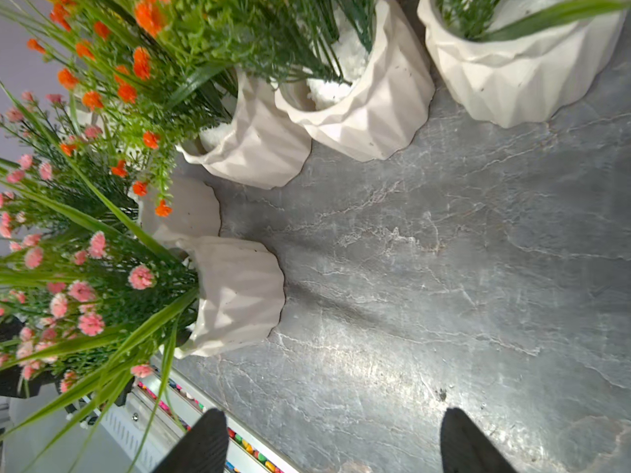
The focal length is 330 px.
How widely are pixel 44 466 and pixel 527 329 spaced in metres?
0.73

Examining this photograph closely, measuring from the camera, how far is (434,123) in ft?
0.76

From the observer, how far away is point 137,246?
7.84 inches

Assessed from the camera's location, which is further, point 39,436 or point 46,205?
point 39,436

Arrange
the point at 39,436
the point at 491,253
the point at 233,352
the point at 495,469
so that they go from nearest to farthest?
the point at 495,469 < the point at 491,253 < the point at 233,352 < the point at 39,436

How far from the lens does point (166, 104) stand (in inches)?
7.58

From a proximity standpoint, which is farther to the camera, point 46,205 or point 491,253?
point 46,205

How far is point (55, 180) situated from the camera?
0.751 feet

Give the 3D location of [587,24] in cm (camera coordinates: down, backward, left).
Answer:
(-8.0, -12.9, -11.0)

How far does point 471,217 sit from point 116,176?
26.5 centimetres

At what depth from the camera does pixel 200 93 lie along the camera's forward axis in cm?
20.6

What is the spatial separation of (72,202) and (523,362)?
314mm

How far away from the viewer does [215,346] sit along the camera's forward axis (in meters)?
0.25

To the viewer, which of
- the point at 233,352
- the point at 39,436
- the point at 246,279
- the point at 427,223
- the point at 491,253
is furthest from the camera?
the point at 39,436

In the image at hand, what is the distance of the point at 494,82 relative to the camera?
0.15m

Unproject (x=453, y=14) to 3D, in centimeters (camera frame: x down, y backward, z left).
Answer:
(-8.1, -12.9, -5.4)

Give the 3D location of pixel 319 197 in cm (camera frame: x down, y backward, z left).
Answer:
(-3.1, -28.2, -0.4)

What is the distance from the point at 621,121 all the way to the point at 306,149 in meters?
0.21

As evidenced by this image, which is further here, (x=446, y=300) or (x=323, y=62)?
(x=446, y=300)

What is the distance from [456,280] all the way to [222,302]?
0.538 ft

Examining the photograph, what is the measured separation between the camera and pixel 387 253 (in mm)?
244

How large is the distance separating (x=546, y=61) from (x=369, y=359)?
0.652 ft

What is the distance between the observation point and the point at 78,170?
23.0cm
